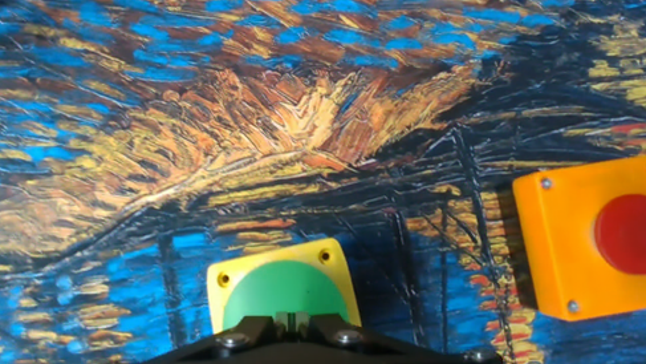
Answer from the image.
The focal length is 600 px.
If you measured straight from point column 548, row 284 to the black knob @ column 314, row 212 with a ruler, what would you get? not found
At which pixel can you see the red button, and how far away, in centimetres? column 608, row 239, 29.6 cm
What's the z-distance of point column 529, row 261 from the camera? 34.5 cm
